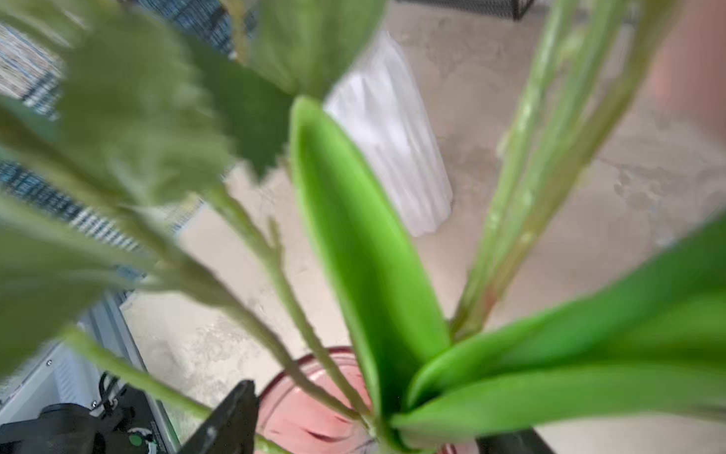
> Find which of point <79, 374> and point <183, 420> lies farther from the camera.
Point <79, 374>.
> What is the distance between the camera and point <86, 384>?
502 mm.
> Which has the larger distance to the camera, point <445, 231> or point <481, 371>?
Point <445, 231>.
> i need the depth for point <225, 373>
421 mm.
> Distance from point <626, 161> to point <79, 374>?
772 mm.
> What's the depth to point <626, 161>?
340 mm.
> dist point <481, 371> to point <86, 384>?
638 mm.
